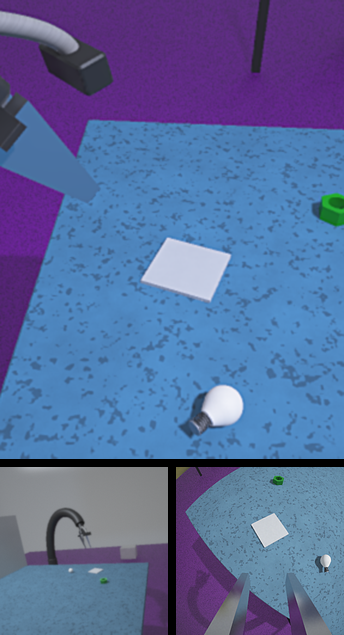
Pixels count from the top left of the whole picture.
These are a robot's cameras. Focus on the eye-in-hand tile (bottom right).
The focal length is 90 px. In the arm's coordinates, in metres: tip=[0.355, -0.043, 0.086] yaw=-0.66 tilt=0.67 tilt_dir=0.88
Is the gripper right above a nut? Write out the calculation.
Nut: pixel (277, 481)
Spot straight below the gripper: (266, 572)
Gap right in the picture ≈ 0.040 m
Gap up in the picture ≈ 0.304 m
Picture right, in the arm's axes = (cos(yaw), sin(yaw)) = (cos(-0.66), sin(-0.66)) = (0.790, -0.613)
Picture up, in the arm's axes = (-sin(yaw), cos(yaw)) = (0.613, 0.790)
Move = gap right · picture right + gap up · picture up = 0.040 · (0.790, -0.613) + 0.304 · (0.613, 0.790) = (0.218, 0.216) m
Goal = tip + move = (0.355, -0.043) + (0.218, 0.216) = (0.573, 0.173) m
Length of the move = √(0.218² + 0.216²) = 0.307 m
Lined up (within 0.02 m)? 0.307 ≥ 0.02, so no
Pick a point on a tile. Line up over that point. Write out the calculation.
Tile: pixel (269, 530)
Spot straight below the gripper: (266, 572)
Gap right in the picture ≈ 0.010 m
Gap up in the picture ≈ 0.110 m
Picture right, in the arm's axes = (cos(yaw), sin(yaw)) = (cos(-0.66), sin(-0.66)) = (0.790, -0.613)
Picture up, in the arm's axes = (-sin(yaw), cos(yaw)) = (0.613, 0.790)
Move = gap right · picture right + gap up · picture up = 0.010 · (0.790, -0.613) + 0.110 · (0.613, 0.790) = (0.075, 0.081) m
Goal = tip + move = (0.355, -0.043) + (0.075, 0.081) = (0.430, 0.038) m
Length of the move = √(0.075² + 0.081²) = 0.110 m
Lined up already (within 0.02 m)? 0.110 ≥ 0.02, so no
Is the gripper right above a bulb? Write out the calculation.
Bulb: pixel (325, 562)
Spot straight below the gripper: (266, 572)
Gap right in the picture ≈ 0.154 m
Gap up in the picture ≈ 0.017 m
Picture right, in the arm's axes = (cos(yaw), sin(yaw)) = (cos(-0.66), sin(-0.66)) = (0.790, -0.613)
Picture up, in the arm's axes = (-sin(yaw), cos(yaw)) = (0.613, 0.790)
Move = gap right · picture right + gap up · picture up = 0.154 · (0.790, -0.613) + 0.017 · (0.613, 0.790) = (0.132, -0.081) m
Goal = tip + move = (0.355, -0.043) + (0.132, -0.081) = (0.487, -0.124) m
Length of the move = √(0.132² + (-0.081)²) = 0.155 m
Lined up (within 0.02 m)? 0.155 ≥ 0.02, so no
